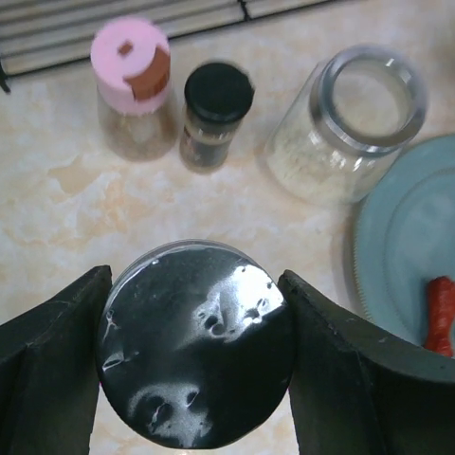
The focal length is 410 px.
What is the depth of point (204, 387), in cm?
11.1
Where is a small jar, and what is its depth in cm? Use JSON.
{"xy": [354, 118], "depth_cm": 24.6}
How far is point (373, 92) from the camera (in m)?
0.251
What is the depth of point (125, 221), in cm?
32.8
